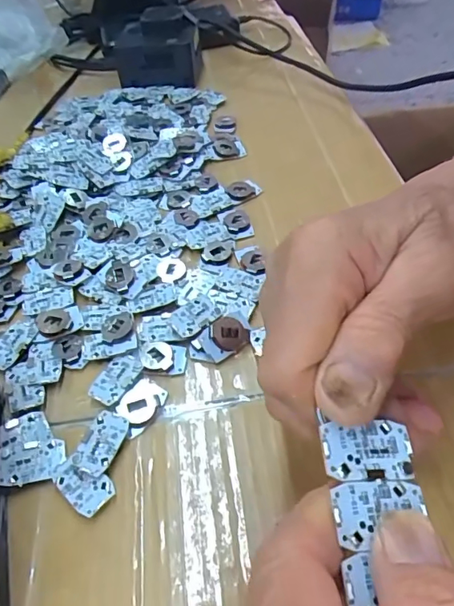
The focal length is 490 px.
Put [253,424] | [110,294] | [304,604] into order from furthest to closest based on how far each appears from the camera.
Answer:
[110,294], [253,424], [304,604]

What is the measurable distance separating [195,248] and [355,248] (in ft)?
0.53

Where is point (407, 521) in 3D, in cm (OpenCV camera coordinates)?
(4.9, 5.9, 13.9)

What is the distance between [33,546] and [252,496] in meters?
0.09

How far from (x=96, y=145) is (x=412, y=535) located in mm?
330

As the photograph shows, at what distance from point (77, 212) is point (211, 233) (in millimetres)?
99

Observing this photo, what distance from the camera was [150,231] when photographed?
324mm

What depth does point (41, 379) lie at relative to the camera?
249mm

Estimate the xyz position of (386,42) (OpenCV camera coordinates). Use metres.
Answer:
(0.790, -1.293, 2.457)

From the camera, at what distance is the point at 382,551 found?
0.13 metres

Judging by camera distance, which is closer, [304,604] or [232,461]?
[304,604]

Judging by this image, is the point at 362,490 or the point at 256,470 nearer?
the point at 362,490

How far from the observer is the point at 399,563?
5.07 inches

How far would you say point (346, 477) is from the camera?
149mm

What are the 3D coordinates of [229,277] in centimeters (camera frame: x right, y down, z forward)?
(0.1, -1.5, 29.3)

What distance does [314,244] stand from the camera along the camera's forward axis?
0.17m

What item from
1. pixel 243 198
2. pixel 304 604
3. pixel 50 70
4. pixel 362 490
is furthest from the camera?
pixel 50 70

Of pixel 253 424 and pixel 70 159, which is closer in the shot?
pixel 253 424

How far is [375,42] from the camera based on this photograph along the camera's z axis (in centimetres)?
243.1

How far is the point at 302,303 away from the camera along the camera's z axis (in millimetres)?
163

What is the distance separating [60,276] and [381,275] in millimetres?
195

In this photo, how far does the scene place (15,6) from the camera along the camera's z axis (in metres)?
0.45

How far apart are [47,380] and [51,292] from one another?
0.06 meters
